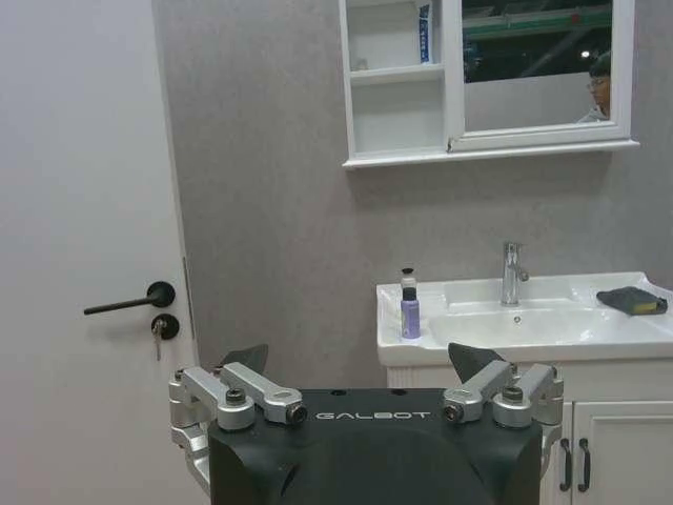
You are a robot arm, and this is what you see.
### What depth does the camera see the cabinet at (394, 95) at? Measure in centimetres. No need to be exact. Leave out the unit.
124

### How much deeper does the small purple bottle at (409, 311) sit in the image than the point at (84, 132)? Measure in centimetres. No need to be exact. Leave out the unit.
23

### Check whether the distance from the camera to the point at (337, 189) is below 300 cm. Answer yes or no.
yes

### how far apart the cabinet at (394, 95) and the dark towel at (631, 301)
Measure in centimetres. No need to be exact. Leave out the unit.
87

